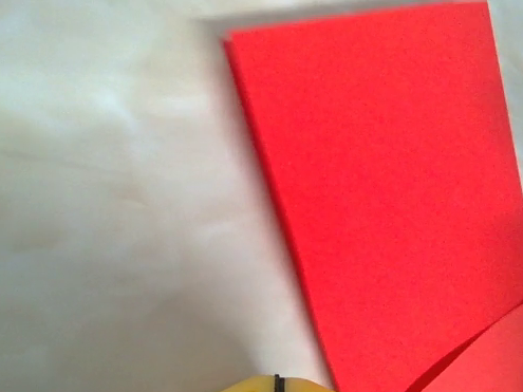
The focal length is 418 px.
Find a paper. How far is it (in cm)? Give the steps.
Pixel: (390, 182)
Edge pixels: (354, 15), (423, 385)
Span in the image = √((423 - 354)² + (385 - 15)²) = 376 px
True span ≈ 10.9 cm
Distance = focal length · true span / span in the image = 418 · 10.9 / 376 = 12.1 cm
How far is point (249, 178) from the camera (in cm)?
10.1
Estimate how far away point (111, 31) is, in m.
0.09
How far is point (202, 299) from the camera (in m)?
0.09
